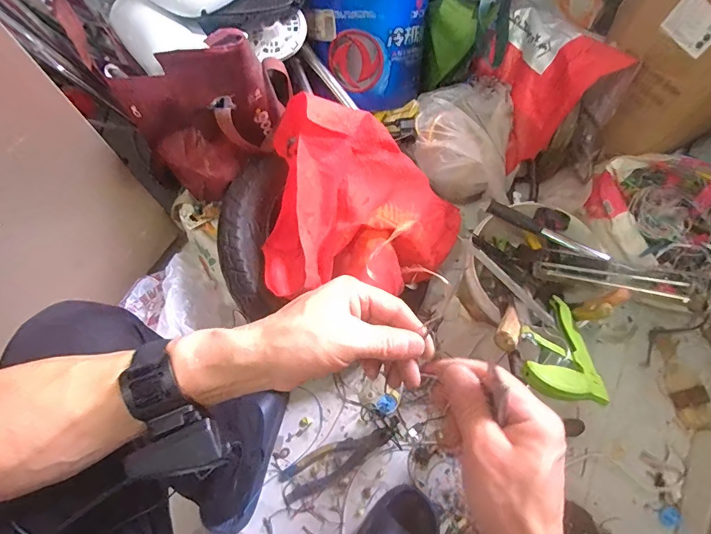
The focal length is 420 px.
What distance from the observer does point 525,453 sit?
0.857 feet

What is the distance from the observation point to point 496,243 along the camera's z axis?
84.1 cm

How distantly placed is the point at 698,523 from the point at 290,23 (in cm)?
104.9

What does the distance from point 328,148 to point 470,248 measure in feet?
0.92

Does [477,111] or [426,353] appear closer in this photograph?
[426,353]

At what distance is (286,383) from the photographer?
314 millimetres

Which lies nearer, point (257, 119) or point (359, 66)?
point (257, 119)

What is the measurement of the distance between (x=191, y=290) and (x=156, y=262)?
152mm

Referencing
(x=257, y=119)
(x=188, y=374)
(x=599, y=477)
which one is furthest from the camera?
(x=599, y=477)

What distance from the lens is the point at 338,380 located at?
78.0cm

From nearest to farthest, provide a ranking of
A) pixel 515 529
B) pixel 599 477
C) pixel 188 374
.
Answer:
pixel 515 529, pixel 188 374, pixel 599 477

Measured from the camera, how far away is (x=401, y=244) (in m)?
0.63

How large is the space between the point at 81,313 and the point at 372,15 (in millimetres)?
660

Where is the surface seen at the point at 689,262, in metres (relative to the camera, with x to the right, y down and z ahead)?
(0.563, -0.008, 0.703)

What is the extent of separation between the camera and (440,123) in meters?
0.80

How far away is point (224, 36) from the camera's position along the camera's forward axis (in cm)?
57.0

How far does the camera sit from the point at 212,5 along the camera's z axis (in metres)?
0.65

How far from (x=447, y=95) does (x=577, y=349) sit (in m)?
0.54

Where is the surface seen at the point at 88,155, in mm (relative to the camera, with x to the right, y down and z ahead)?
(-387, -162, 606)

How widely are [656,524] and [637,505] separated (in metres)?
0.04

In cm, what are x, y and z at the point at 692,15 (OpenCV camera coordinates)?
(50.1, -37.5, 62.3)

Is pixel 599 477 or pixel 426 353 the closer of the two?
pixel 426 353

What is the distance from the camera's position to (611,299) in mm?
632
